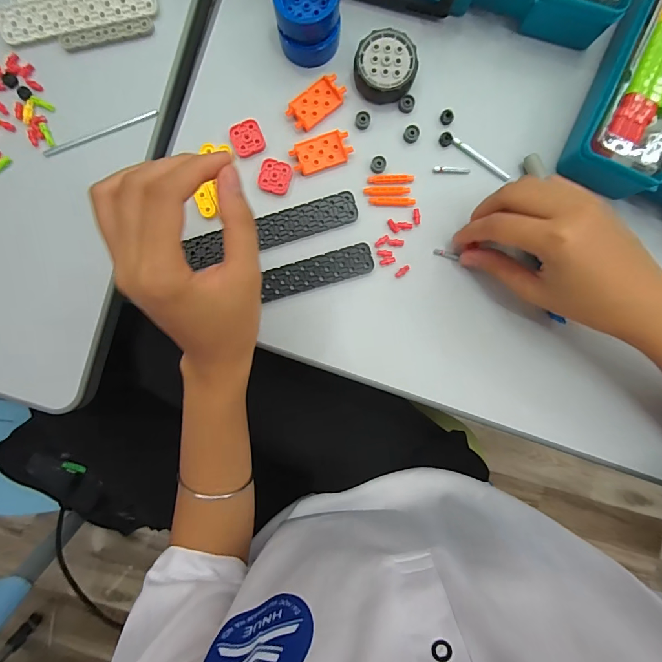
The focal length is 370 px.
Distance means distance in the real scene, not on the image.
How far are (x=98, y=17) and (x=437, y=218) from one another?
0.319 meters

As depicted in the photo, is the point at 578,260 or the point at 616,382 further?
the point at 616,382

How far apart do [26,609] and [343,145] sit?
1.279 meters

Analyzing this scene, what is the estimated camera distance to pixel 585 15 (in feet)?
0.919

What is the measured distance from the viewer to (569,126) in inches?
12.27

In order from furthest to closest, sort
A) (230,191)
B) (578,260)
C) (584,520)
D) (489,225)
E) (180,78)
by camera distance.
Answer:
(584,520) → (180,78) → (489,225) → (578,260) → (230,191)

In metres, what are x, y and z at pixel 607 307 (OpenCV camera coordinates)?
(0.174, -0.015, 0.239)

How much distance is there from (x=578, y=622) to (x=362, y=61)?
0.394 metres

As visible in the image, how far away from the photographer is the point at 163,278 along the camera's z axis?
0.189m

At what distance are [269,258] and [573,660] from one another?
11.94 inches

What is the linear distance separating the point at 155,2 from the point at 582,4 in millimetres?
325

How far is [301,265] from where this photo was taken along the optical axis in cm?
30.9

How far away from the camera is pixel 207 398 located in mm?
260

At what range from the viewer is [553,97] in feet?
1.028

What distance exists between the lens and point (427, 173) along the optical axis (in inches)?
12.24

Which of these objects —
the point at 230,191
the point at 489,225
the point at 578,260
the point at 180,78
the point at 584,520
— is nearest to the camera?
the point at 230,191

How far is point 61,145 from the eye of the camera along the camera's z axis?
12.11 inches

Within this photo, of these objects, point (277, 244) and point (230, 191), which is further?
point (277, 244)

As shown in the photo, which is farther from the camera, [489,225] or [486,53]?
[486,53]

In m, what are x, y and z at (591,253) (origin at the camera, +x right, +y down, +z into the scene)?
(0.157, -0.047, 0.228)

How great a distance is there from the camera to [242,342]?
24.5 cm

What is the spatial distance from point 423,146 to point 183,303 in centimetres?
23.4

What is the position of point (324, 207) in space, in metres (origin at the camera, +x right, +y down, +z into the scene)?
(-0.006, -0.102, 0.307)
